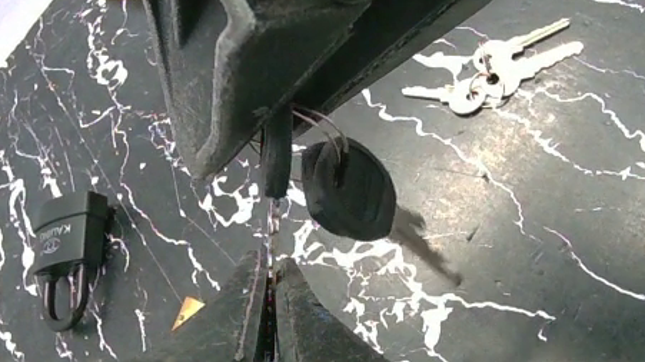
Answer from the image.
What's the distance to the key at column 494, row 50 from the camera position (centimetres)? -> ~27.1 cm
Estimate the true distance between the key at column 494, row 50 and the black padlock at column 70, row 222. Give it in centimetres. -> ~27.3 cm
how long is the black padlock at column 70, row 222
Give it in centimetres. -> ~8.7 cm
